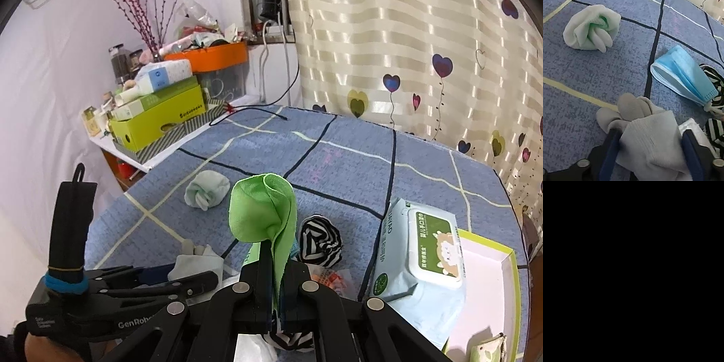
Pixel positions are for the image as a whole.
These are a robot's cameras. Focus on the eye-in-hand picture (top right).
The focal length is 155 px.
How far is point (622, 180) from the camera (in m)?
0.115
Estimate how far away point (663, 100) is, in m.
0.180
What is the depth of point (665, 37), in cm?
25.1
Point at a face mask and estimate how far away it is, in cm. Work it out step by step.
Pixel: (683, 76)
Opposite edges: (660, 56), (711, 100)
Span in pixels = √((711 − 660)² + (100 − 56)²) = 67 px
Physical span ≈ 8.5 cm
Distance from the camera = focal length × physical span / span in pixels = 155 × 8.5 / 67 = 19.7 cm
